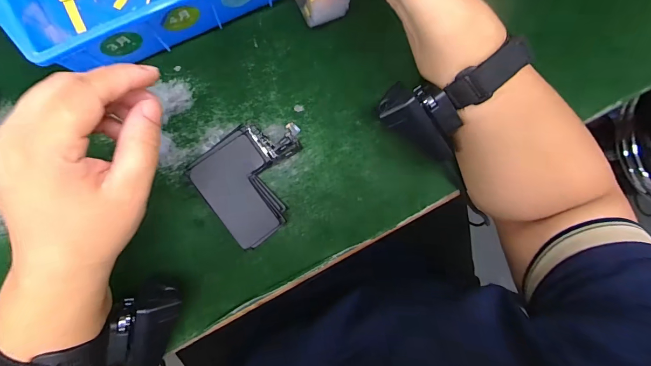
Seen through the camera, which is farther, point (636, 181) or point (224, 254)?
point (636, 181)

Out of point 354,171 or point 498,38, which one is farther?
point 354,171

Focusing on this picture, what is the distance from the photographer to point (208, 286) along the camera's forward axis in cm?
27.3

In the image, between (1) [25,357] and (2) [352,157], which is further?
(2) [352,157]

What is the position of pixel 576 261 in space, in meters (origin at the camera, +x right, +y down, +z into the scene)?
(0.175, 0.055, 0.228)

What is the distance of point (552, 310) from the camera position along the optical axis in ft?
0.712

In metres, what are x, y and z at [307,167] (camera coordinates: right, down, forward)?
(-0.016, -0.014, 0.289)

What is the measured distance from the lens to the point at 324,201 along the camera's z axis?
29.0 cm

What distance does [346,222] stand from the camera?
0.954ft

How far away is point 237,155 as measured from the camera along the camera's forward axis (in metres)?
0.257

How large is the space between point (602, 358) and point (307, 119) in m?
0.257

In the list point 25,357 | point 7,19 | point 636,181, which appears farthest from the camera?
point 636,181

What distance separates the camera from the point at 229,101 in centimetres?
28.2

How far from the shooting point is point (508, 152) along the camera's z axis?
0.263 m

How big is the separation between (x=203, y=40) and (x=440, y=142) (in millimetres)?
215

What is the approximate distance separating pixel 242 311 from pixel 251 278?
1.10 inches

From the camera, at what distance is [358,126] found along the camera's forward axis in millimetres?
295

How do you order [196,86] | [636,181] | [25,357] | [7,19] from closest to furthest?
[25,357]
[7,19]
[196,86]
[636,181]

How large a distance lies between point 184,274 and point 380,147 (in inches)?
7.92

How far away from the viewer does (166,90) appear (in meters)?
0.276

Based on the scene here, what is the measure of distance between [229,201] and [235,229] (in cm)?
2.3

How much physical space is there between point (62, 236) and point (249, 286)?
149 millimetres

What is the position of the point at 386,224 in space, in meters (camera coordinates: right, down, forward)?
(0.055, 0.037, 0.295)
